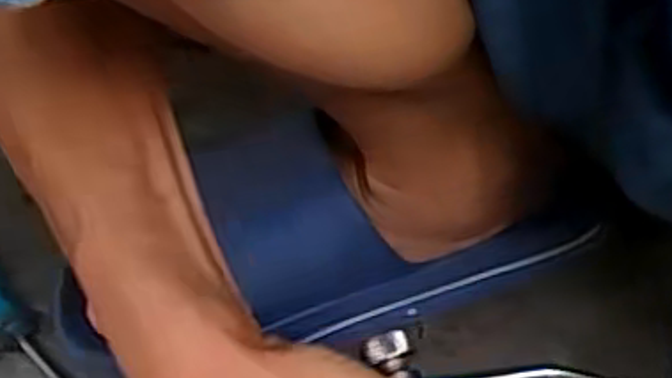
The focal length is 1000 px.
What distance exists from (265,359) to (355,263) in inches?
6.41

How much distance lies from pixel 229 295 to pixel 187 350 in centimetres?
3.4

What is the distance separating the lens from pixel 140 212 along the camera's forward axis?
13.29 inches

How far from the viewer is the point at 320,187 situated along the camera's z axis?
1.548ft

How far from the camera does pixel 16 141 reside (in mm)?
351

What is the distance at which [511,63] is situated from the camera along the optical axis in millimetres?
330

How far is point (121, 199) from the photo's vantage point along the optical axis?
1.098ft

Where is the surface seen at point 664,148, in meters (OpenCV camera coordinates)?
(0.110, -0.014, 0.330)

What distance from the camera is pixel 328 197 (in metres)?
0.47

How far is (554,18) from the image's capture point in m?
0.31

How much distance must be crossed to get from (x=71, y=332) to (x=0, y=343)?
5.0 centimetres

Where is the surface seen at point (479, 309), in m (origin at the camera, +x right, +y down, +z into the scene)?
(0.074, 0.062, 0.511)

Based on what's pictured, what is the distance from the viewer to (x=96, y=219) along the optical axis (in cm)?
32.8

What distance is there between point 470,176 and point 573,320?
0.12 meters

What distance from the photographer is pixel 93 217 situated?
0.33m

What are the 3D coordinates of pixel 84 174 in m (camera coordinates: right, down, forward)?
(-0.082, -0.005, 0.332)
